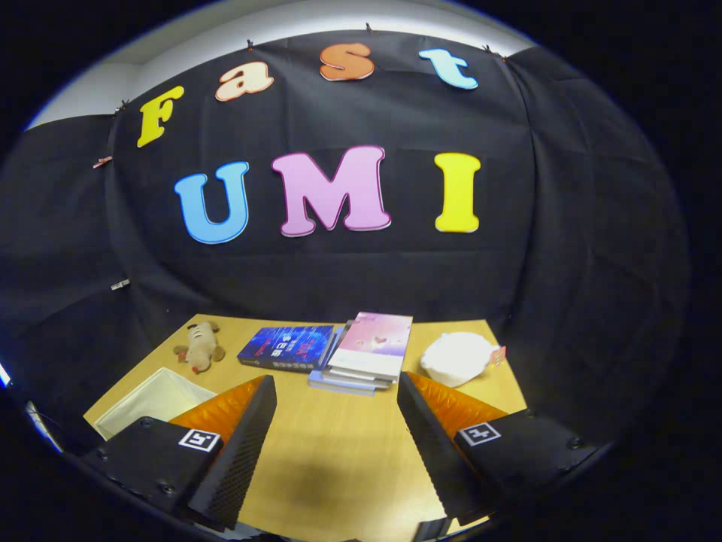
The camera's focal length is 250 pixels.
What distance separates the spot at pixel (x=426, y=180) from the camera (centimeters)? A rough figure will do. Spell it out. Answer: Seventy-three centimetres
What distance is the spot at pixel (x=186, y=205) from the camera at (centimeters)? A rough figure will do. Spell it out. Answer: Seventy-six centimetres
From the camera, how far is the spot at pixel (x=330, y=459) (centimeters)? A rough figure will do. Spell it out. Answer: Thirty-two centimetres
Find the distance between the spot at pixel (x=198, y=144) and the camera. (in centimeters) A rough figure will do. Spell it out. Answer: Sixty-six centimetres
